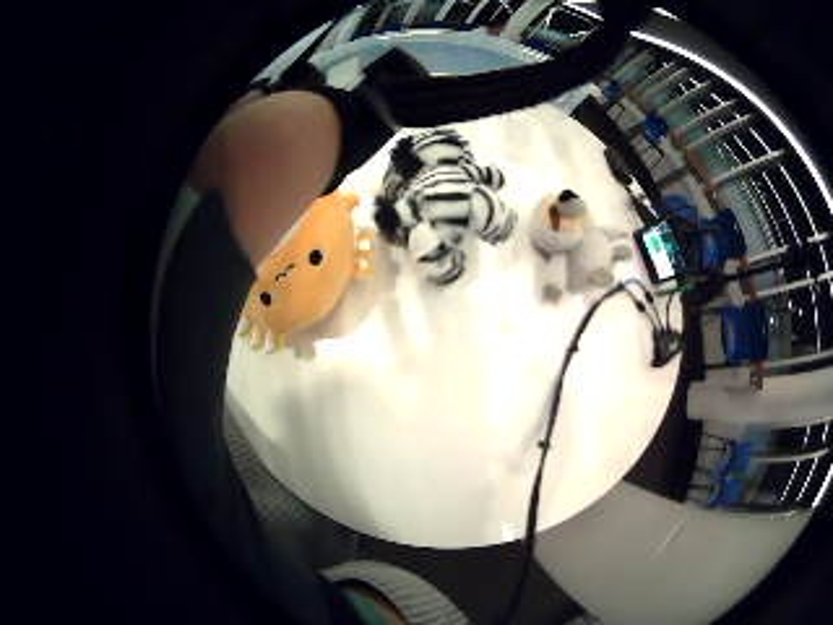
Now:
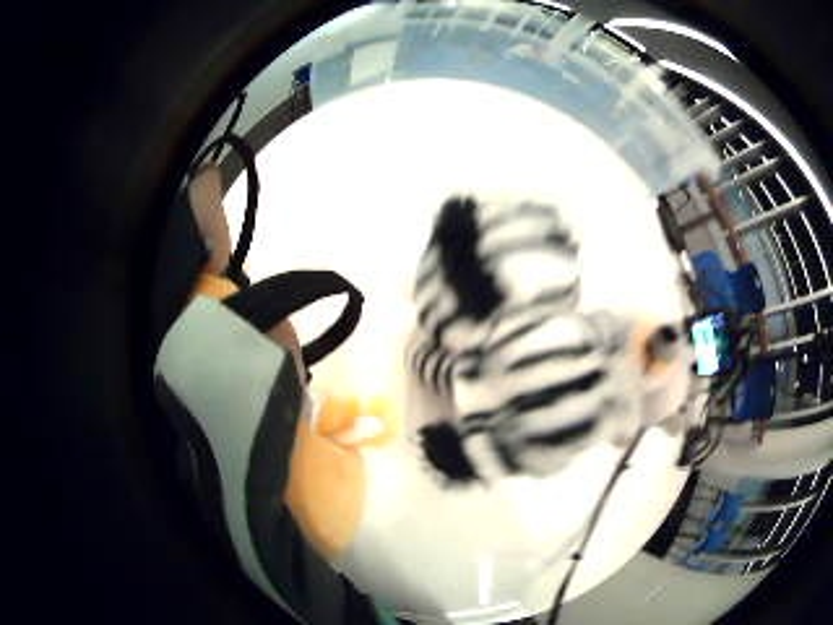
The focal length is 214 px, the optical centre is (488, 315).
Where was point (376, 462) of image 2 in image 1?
[351, 309]
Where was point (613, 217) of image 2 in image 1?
[540, 154]
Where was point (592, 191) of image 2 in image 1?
[519, 138]
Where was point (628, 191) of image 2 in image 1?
[564, 136]
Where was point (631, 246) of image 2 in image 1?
[558, 172]
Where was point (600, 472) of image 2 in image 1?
[543, 337]
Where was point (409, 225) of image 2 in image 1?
[375, 176]
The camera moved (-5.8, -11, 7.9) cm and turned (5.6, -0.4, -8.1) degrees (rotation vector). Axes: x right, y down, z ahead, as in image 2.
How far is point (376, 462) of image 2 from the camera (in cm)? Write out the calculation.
In image 1: (351, 309)
Lens distortion: too large to triangulate
Depth by eye ≈ 11.2 cm
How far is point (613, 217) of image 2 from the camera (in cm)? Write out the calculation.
In image 1: (540, 154)
Lens distortion: too large to triangulate
Depth by eye ≈ 29.1 cm
